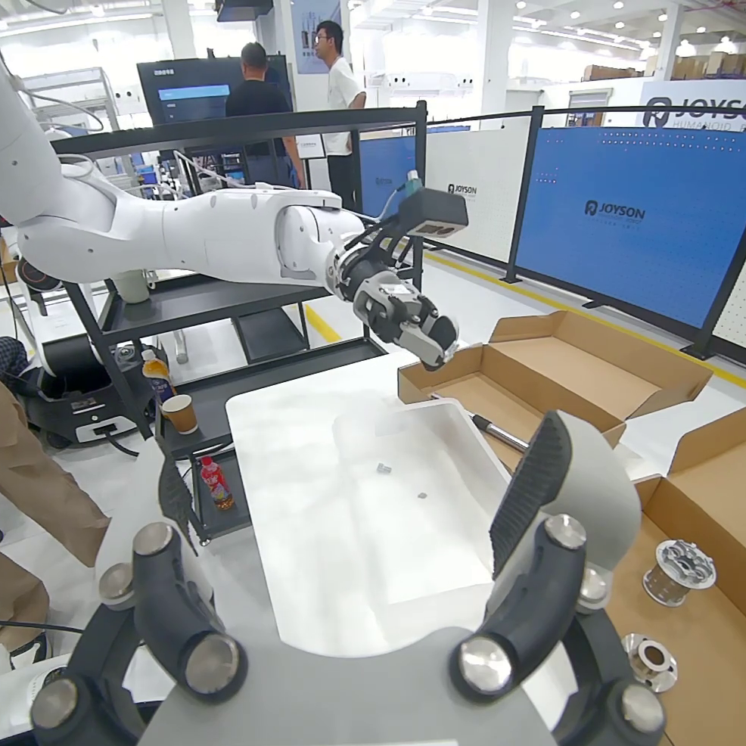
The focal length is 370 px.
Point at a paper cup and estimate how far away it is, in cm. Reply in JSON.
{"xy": [179, 408], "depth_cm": 107.5}
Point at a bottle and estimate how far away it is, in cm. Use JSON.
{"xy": [212, 475], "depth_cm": 116.3}
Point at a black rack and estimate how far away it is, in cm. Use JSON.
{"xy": [128, 323], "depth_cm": 86.3}
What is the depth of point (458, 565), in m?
0.426
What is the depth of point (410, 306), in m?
0.373
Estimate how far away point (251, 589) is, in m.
1.113
